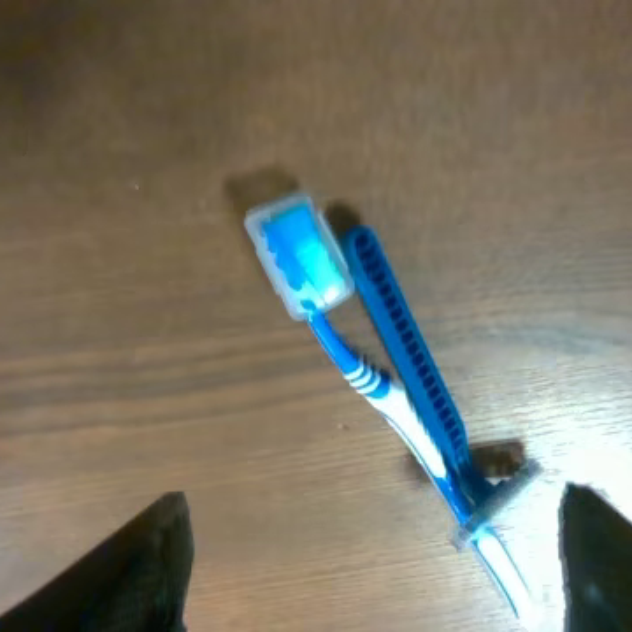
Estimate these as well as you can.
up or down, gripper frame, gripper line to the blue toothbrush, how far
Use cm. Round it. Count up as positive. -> 1
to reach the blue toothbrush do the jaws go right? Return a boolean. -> False
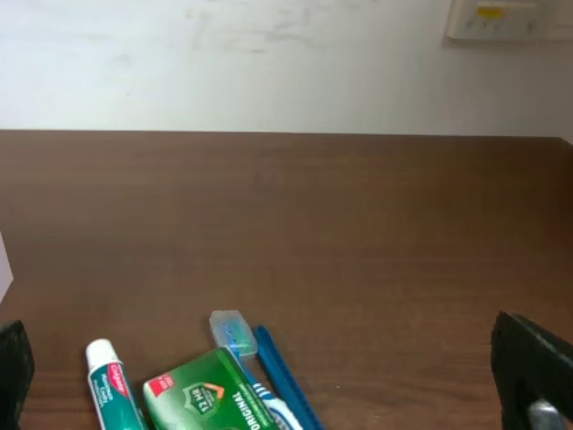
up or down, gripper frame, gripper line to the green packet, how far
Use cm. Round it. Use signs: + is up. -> -13
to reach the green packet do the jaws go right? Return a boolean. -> False
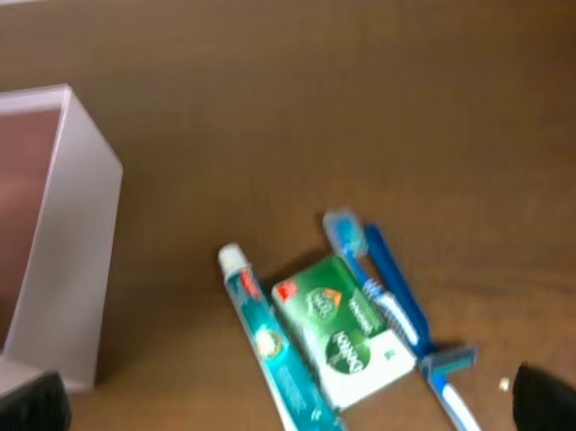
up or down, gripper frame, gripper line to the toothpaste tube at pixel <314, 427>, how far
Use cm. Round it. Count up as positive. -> -14
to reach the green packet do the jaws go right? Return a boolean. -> True
